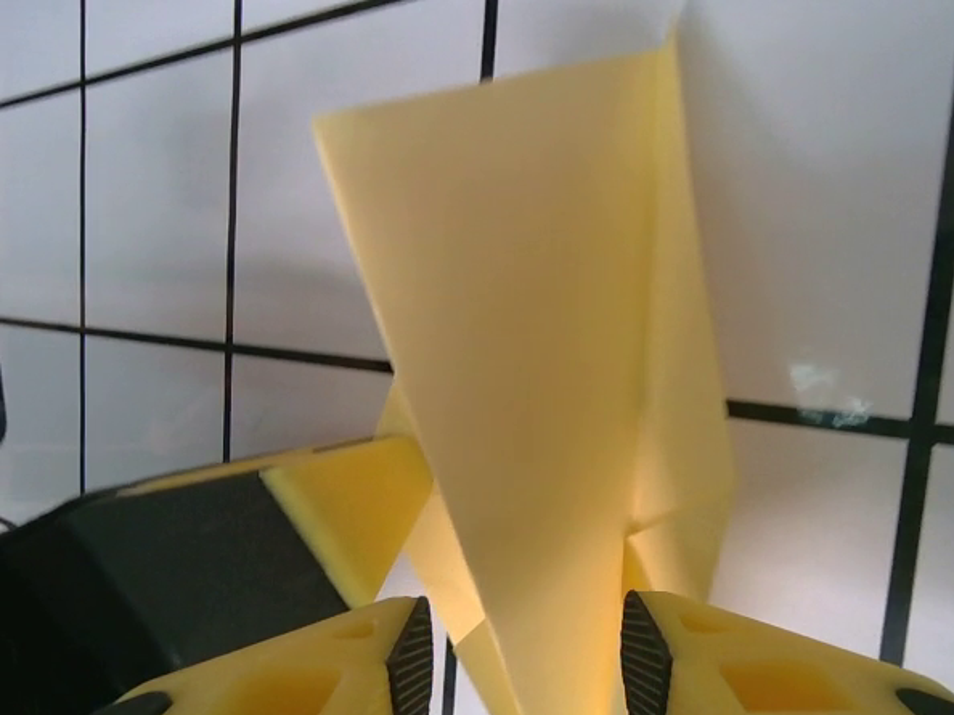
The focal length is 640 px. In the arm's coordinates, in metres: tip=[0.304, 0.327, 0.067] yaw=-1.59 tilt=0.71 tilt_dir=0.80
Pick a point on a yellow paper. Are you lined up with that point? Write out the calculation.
Yellow paper: at (516, 209)
Where the gripper would land if lowered vertically: (655, 547)
Error right in the picture ~ -0.010 m
Error up in the picture ~ 0.066 m
Picture right, in the arm's axes = (cos(yaw), sin(yaw)) = (cos(-1.59), sin(-1.59)) = (-0.019, -1.000)
Picture up, in the arm's axes = (-sin(yaw), cos(yaw)) = (1.000, -0.019)
Move = error right * picture right + error up * picture up = -0.010 * (-0.019, -1.000) + 0.066 * (1.000, -0.019) = (0.066, 0.009) m
New position = tip + move = (0.304, 0.327) + (0.066, 0.009) = (0.370, 0.336) m
Distance to move = sqrt(0.066**2 + 0.009**2) = 0.067 m
Lined up (within 0.02 m)? 0.067 >= 0.02, so no
